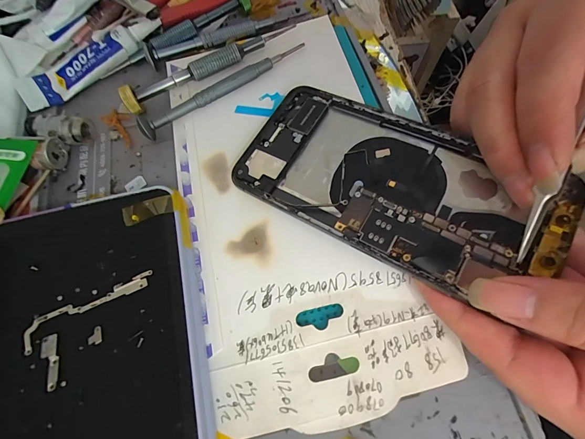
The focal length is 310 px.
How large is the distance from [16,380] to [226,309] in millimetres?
93

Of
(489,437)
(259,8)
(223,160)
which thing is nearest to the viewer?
(489,437)

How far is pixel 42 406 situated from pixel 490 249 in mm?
204

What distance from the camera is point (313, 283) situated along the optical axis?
150 mm

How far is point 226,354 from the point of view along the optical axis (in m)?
0.143

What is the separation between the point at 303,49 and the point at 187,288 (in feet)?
0.558

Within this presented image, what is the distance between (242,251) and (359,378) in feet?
0.263

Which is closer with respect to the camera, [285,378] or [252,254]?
[285,378]

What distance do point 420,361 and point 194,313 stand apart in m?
0.105

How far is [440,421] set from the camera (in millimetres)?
131

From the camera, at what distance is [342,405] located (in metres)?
0.130

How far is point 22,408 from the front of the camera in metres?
0.132

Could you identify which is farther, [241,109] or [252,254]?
[241,109]

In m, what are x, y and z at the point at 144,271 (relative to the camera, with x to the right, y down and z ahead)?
(-0.073, 0.026, 0.153)

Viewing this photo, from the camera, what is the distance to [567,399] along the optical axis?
10.7 centimetres

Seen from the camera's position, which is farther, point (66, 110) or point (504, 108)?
point (66, 110)

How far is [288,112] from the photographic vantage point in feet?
0.611

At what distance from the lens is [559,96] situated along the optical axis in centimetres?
11.8

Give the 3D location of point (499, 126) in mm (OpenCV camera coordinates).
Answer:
(90, -40, 135)

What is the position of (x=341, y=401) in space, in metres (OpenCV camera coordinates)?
(0.020, 0.076, 0.131)

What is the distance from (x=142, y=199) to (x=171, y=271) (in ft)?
0.131

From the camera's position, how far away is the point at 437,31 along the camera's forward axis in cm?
44.2

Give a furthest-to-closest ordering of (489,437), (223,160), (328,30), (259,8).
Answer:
(259,8)
(328,30)
(223,160)
(489,437)
